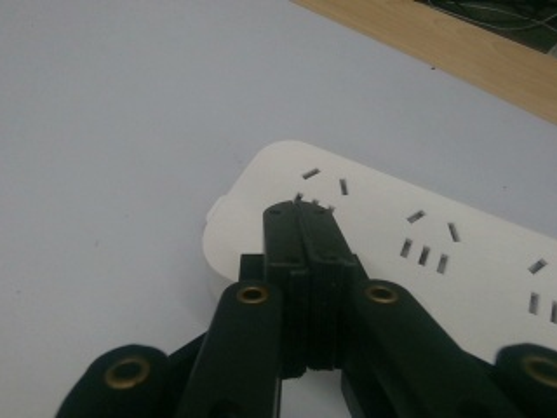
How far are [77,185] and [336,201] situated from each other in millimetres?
125

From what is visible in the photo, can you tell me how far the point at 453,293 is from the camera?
12.7 centimetres

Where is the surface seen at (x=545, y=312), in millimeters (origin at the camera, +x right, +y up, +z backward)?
(84, -33, -125)

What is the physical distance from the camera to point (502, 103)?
0.732ft

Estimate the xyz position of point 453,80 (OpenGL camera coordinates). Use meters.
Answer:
(0.104, 0.077, -0.233)

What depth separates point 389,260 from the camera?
0.431 feet

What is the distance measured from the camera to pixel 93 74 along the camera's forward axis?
0.22 m

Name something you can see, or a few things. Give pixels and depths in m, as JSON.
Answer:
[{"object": "white power strip", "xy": [460, 262], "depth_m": 0.133}]

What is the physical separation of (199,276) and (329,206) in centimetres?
6.2

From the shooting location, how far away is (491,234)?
14.0cm

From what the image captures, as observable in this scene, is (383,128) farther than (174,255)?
Yes

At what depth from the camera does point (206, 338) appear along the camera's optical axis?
0.06 metres

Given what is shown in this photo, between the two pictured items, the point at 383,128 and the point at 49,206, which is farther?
the point at 383,128

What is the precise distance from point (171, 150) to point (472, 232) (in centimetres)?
14.2

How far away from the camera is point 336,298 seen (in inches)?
3.06

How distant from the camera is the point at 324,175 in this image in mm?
150

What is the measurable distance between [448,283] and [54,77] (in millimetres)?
237

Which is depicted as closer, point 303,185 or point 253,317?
point 253,317
